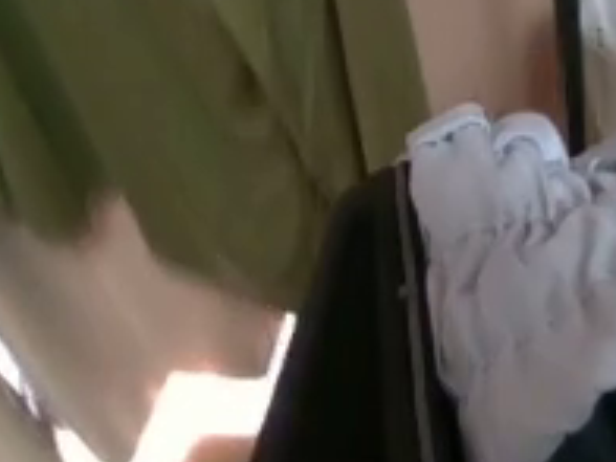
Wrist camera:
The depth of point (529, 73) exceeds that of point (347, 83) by 0.58 m.
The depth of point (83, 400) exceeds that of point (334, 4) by 0.57 m.
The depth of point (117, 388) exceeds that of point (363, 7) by 0.63 m.
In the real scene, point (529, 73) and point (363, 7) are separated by 0.67 m, point to point.
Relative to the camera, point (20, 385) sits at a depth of 1.06 m.
